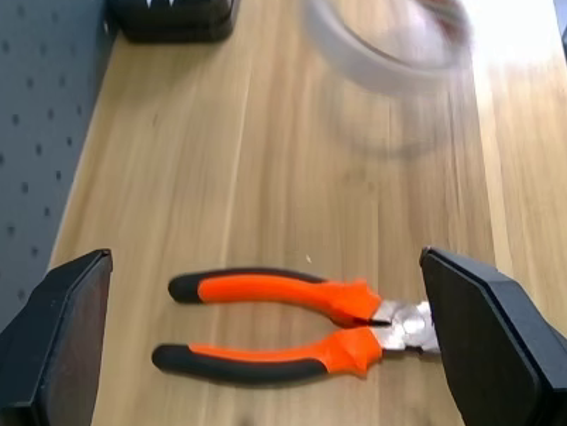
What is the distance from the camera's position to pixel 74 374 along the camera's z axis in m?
0.092

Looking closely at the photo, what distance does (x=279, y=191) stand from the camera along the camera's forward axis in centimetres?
31.6

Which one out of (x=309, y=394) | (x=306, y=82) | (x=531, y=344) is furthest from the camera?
(x=306, y=82)

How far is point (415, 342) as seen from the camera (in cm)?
25.7

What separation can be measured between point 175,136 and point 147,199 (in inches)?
1.82

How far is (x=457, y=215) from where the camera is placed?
0.994ft

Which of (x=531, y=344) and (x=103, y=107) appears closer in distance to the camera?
(x=531, y=344)

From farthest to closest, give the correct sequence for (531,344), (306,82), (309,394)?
(306,82) > (309,394) > (531,344)

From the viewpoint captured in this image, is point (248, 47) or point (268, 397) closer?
point (268, 397)

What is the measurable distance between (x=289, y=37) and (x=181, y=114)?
3.67 inches

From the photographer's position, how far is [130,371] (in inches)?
10.51

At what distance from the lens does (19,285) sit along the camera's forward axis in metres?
0.262

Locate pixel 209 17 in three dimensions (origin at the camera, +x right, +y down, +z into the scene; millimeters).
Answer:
(-47, -123, 358)

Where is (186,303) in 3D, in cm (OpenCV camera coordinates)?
(-5.0, 4.7, 28.4)

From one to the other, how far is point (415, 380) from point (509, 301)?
171mm

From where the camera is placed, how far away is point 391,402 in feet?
0.829

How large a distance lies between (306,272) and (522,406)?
0.205 metres

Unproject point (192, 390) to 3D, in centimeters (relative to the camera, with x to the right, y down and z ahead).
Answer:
(-4.4, 8.6, 26.2)

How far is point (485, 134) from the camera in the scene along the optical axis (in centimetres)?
32.8

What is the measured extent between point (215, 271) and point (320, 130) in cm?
11.1

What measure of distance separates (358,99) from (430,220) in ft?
0.303

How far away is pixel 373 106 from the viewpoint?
1.128ft

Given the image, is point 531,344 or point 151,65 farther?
point 151,65
